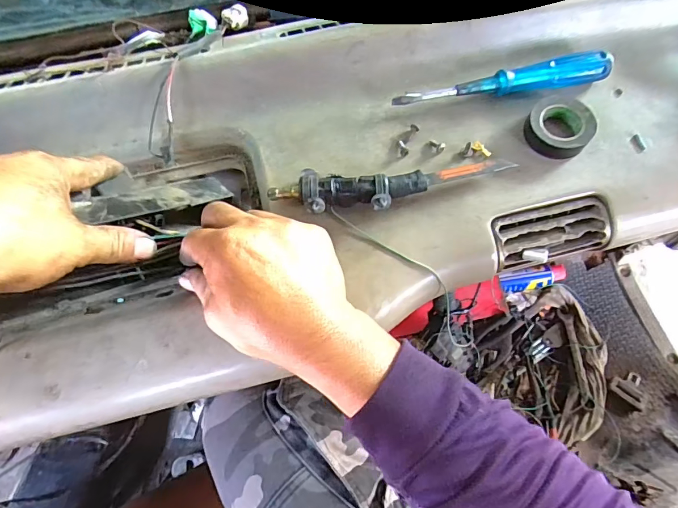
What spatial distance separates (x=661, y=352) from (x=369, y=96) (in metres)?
0.81

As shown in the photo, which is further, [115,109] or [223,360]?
[115,109]

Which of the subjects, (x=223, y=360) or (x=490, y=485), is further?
(x=223, y=360)

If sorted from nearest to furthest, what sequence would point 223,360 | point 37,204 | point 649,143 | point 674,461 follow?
point 37,204, point 223,360, point 649,143, point 674,461

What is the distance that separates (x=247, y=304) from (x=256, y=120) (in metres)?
0.20

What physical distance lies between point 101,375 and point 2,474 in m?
0.76

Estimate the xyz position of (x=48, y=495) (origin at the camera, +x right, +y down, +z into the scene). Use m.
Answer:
(-0.476, 0.397, 0.723)

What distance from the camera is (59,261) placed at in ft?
0.81

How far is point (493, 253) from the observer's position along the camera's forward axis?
1.126ft

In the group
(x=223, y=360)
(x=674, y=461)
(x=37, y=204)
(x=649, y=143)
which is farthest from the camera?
(x=674, y=461)

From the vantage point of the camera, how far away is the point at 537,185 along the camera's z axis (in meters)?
0.35

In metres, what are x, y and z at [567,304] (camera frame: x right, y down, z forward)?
(0.463, 0.102, 0.840)

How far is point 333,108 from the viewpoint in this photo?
1.276ft

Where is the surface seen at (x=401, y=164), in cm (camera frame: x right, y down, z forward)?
(5.5, -7.7, 36.5)

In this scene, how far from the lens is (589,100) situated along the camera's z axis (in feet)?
1.23

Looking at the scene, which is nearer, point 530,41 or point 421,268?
point 421,268

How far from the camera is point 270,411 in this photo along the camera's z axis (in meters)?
0.40

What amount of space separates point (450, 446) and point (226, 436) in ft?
0.80

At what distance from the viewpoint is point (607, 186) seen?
345 mm

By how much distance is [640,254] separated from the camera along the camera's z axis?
1363mm

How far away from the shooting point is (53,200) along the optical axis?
0.25 m

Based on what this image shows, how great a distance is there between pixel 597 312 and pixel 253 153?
0.80 m

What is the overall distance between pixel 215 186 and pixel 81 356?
0.527 ft
